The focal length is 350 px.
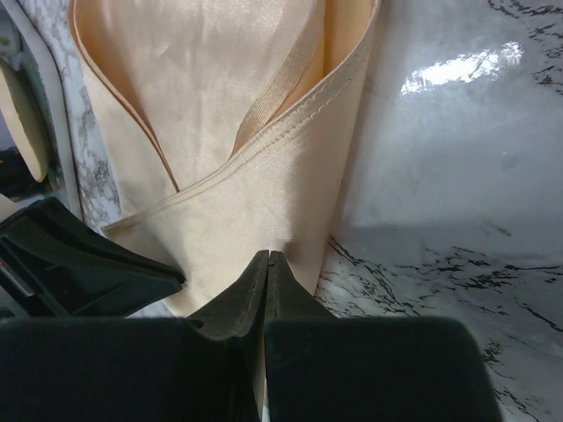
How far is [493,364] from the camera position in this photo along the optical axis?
118 mm

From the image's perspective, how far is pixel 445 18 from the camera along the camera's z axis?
0.092 m

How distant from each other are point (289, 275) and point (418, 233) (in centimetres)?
4.8

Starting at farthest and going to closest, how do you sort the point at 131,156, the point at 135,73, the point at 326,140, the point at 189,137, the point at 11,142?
the point at 11,142 → the point at 131,156 → the point at 135,73 → the point at 189,137 → the point at 326,140

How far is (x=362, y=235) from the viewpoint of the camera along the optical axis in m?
0.140

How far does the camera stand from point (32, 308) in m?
0.248

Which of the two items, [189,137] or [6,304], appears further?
[6,304]

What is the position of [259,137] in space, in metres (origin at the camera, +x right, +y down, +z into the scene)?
(-0.010, -0.030, 0.140)

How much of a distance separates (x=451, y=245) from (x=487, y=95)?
0.048m

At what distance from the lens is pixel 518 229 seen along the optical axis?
97mm

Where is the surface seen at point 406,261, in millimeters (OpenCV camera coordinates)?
(46, 18, 129)

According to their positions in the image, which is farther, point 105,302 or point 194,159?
point 105,302

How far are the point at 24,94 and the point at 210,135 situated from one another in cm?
43.5

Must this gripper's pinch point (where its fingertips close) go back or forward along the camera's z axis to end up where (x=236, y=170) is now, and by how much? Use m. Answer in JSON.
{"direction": "forward", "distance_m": 0.019}

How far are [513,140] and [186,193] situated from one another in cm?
19.0

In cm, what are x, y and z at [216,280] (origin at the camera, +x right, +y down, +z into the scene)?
(-4.9, 4.9, 25.1)

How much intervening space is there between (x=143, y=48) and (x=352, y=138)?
0.163 m

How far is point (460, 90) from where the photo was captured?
95 mm

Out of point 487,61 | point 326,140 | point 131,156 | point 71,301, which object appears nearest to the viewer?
point 487,61

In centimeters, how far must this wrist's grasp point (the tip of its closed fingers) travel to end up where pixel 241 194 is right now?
4.2

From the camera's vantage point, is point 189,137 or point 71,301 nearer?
point 189,137

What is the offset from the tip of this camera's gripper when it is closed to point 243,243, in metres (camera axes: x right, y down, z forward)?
(-0.017, -0.002, 0.051)

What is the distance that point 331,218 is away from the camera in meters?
0.148

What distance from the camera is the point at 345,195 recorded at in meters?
0.140

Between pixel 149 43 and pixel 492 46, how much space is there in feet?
0.630

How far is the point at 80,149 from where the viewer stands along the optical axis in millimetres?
431

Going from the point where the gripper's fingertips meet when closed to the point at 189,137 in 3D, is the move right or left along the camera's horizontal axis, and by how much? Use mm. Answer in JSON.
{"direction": "left", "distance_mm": 52}
